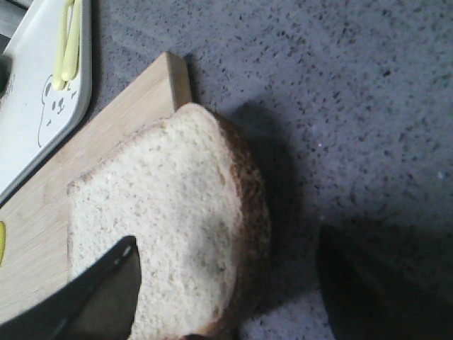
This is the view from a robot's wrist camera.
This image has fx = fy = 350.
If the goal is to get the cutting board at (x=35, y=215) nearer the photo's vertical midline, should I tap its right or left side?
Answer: Left
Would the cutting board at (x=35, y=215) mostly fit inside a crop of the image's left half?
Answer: Yes
